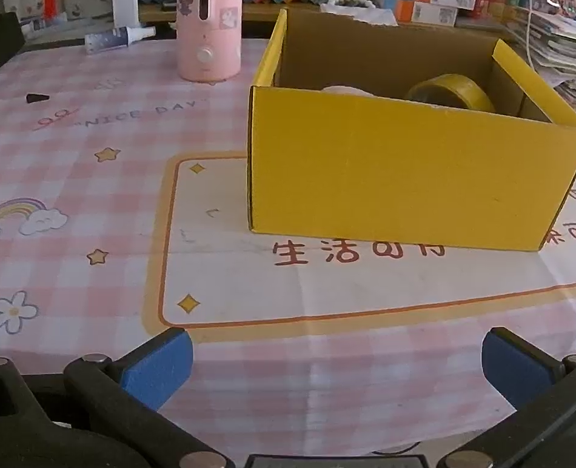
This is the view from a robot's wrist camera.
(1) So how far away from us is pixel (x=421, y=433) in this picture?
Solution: 31.0 centimetres
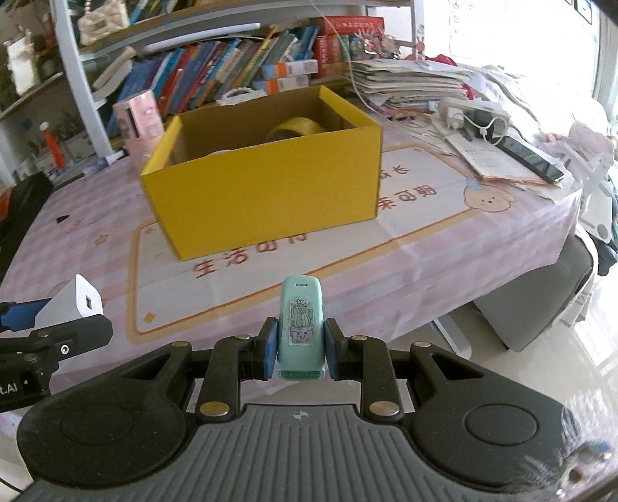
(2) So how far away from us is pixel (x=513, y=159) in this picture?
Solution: 41.4 centimetres
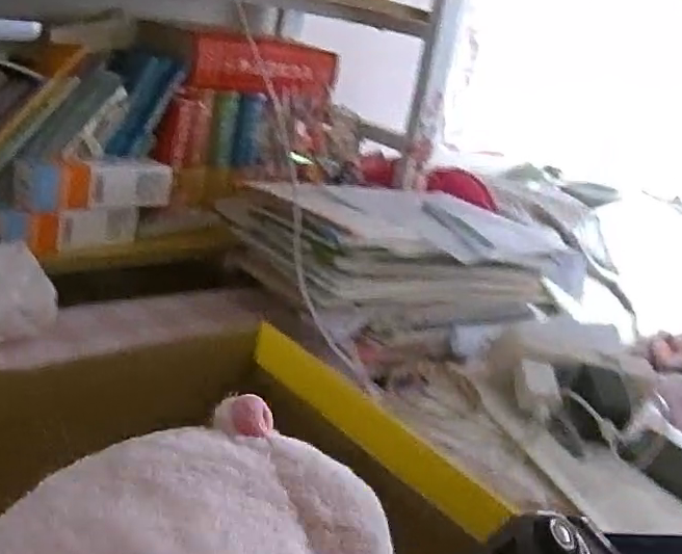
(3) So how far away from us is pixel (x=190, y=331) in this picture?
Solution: 69.4 centimetres
